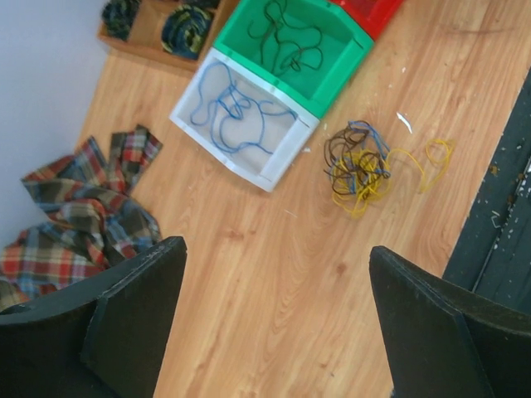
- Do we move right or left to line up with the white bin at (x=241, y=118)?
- left
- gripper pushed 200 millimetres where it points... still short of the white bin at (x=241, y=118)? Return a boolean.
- true
